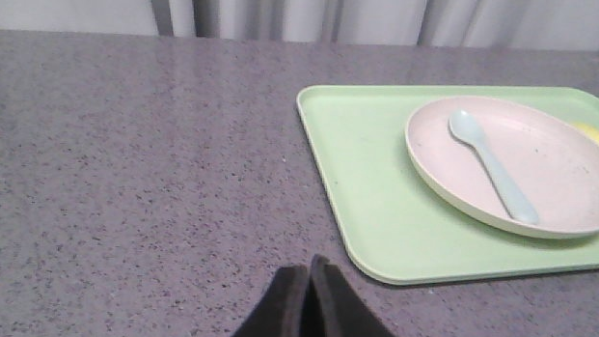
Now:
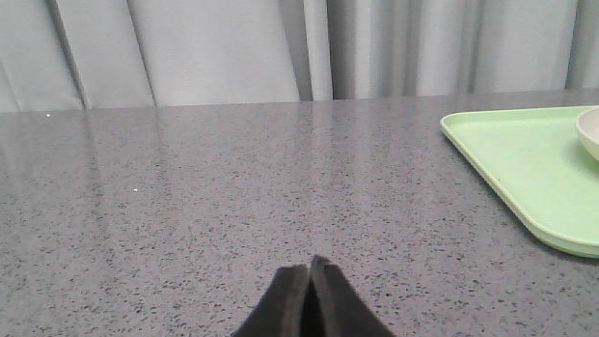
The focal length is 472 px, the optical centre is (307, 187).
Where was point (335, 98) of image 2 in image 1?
[197, 33]
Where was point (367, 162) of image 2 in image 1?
[224, 148]
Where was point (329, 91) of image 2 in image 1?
[191, 23]
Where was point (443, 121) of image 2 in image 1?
[299, 97]
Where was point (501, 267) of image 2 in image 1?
hidden
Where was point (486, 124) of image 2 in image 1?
[339, 97]
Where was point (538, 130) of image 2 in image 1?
[381, 112]
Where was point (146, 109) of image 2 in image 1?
out of view
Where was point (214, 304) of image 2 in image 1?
out of view
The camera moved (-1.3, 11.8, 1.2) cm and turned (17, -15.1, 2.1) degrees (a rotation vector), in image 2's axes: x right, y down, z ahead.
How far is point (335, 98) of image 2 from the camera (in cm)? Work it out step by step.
In image 1: (197, 33)
Lens distortion: small
Without the rotation = (197, 33) rotated by (-17, 15.1, -2.1) degrees = (324, 182)
Shift in y = 182 - 98 = 84 px
Pixels from centre = 182 - 187 = -5 px
Depth = (focal length * move down - pixels from centre * move ahead) / shift = (472 * 11.8 - (-5) * 1.2) / 84 = (5569.6 - (-6)) / 84 = 5575.6 / 84 = 66.4 cm
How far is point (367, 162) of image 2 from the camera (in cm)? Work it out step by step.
In image 1: (224, 148)
Lens distortion: small
Without the rotation = (224, 148) rotated by (-17, 15.1, -2.1) degrees = (351, 291)
Shift in y = 291 - 162 = 129 px
Pixels from centre = 291 - 187 = 104 px
Depth = (focal length * move down - pixels from centre * move ahead) / shift = (472 * 11.8 - 104 * 1.2) / 129 = (5569.6 - 124.8) / 129 = 5444.8 / 129 = 42.2 cm
